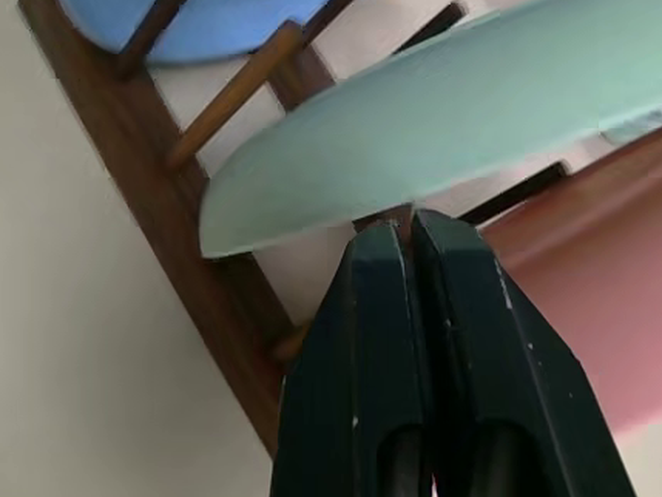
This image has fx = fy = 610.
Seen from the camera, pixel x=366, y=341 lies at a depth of 0.07 m.
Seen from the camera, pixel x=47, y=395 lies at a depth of 0.18 m.
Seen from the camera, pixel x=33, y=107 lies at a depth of 0.22 m.
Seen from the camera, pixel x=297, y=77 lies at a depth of 0.27 m.
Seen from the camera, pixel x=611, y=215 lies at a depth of 0.12 m.
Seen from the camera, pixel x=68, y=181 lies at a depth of 0.21 m.
